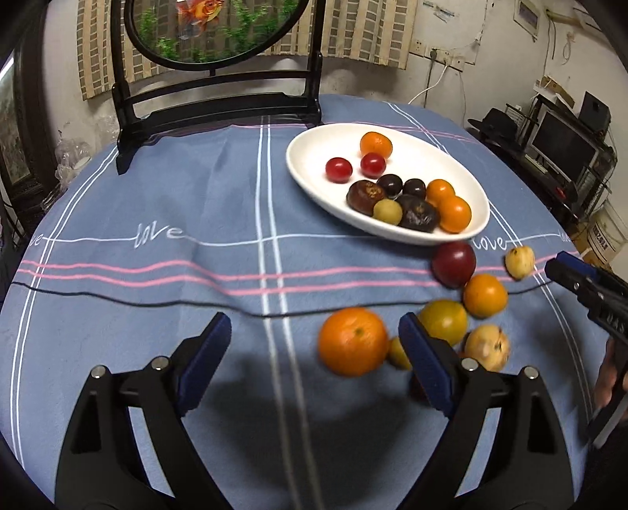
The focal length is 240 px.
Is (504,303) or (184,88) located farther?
(184,88)

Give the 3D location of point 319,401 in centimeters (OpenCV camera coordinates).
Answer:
(0.4, 9.4, 12.8)

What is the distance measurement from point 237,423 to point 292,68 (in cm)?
109.1

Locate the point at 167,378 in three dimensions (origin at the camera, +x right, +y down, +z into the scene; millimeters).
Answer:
(-50, 44, 62)

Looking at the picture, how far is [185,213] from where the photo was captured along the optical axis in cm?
22.3

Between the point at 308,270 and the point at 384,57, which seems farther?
the point at 384,57

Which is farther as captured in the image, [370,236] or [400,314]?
[370,236]

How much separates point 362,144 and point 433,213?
0.145 m

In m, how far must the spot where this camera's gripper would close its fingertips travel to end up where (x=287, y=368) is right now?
0.045

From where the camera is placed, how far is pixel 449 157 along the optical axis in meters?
0.305

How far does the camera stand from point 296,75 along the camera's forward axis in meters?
0.324

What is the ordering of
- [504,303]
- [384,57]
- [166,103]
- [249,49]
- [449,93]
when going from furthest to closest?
[449,93], [166,103], [384,57], [249,49], [504,303]

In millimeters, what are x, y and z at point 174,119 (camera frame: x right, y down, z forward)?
(-242, -227, 324)

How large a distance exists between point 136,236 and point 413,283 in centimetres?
26.7

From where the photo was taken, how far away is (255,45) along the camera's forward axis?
268mm

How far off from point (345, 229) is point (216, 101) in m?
0.320

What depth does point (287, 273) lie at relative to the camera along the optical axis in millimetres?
188

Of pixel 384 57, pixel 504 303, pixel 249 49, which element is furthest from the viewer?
pixel 384 57

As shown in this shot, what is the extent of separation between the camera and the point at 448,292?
0.613 feet

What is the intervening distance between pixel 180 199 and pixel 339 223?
17.6 cm

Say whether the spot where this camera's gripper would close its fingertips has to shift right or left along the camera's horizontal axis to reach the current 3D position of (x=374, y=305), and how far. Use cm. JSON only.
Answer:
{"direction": "right", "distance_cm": 4.6}

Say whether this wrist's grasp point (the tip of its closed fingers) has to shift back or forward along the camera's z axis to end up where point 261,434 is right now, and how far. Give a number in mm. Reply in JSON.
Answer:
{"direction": "back", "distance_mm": 21}

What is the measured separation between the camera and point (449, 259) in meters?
0.178

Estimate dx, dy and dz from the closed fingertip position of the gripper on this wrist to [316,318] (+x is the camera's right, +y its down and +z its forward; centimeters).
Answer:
(0.2, 1.4, 3.6)

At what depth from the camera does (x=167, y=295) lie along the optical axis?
0.512 feet

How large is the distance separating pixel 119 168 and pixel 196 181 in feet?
0.571

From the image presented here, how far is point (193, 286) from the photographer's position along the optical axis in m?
0.158
